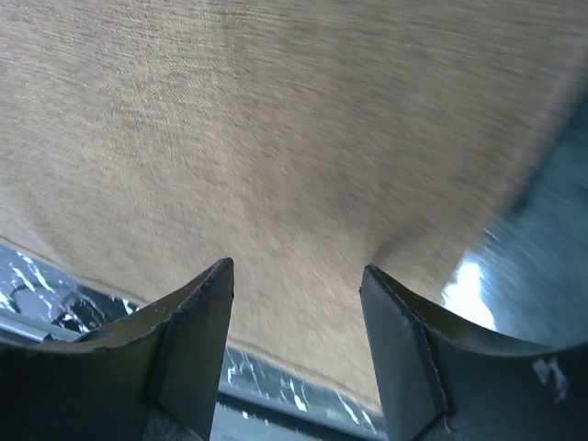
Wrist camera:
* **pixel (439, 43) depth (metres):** 0.099
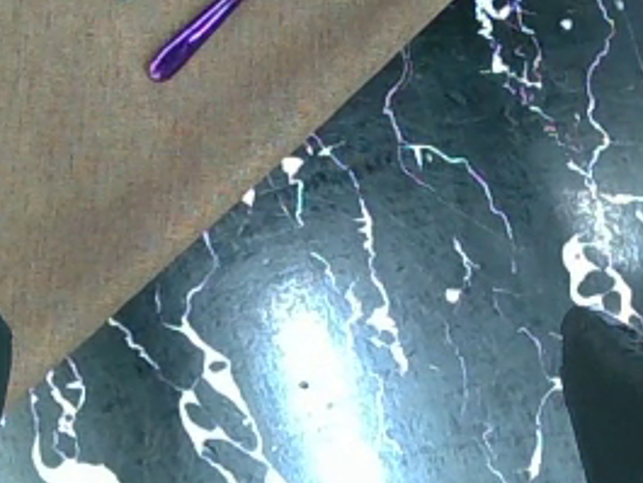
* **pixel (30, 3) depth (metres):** 0.352
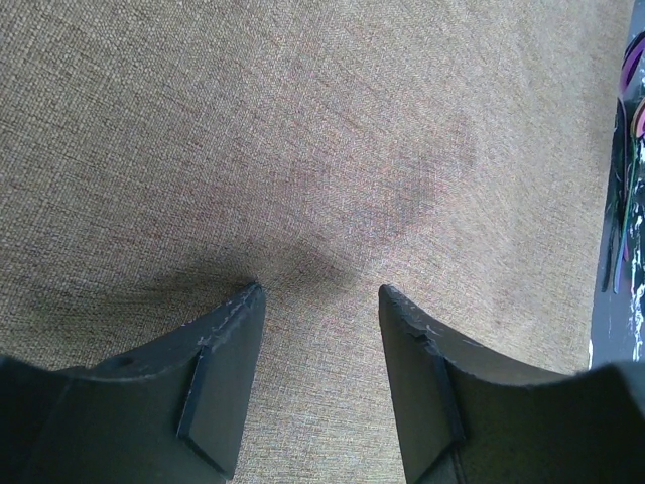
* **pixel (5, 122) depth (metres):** 0.108
